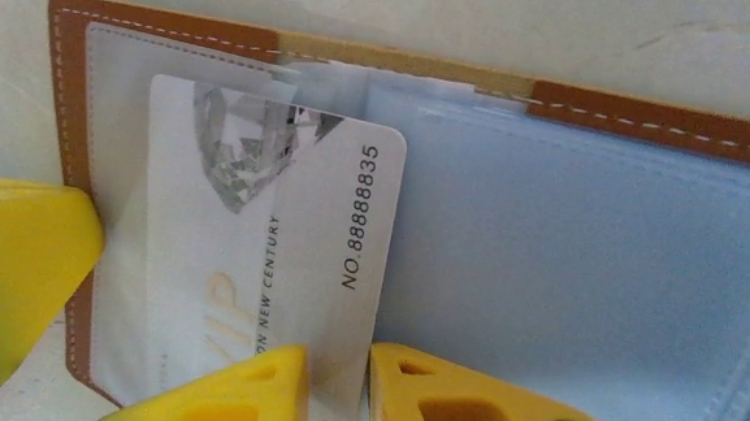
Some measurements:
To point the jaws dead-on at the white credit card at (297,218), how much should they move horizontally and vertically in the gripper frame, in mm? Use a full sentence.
The alignment correction needed for the white credit card at (297,218) in the tool frame is 7 mm left and 26 mm up.
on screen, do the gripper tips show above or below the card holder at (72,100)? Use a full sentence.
In the picture, the gripper tips are below the card holder at (72,100).
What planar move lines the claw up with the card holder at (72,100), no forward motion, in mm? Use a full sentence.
In its own frame, the gripper should go toward the card holder at (72,100) by 60 mm left and 37 mm up.
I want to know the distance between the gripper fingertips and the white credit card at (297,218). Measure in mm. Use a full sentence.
The white credit card at (297,218) lies roughly 29 mm from the fingertips.
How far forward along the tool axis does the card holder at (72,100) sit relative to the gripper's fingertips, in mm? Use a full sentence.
Along where the gripper points, the separation between its tips and the card holder at (72,100) is 44 mm.
